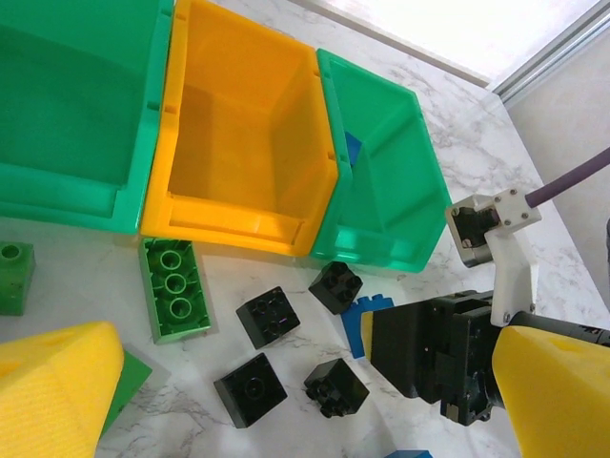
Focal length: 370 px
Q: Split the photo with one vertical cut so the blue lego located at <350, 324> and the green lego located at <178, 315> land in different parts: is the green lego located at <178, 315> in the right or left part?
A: left
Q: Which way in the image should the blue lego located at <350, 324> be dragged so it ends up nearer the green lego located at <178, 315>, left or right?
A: left
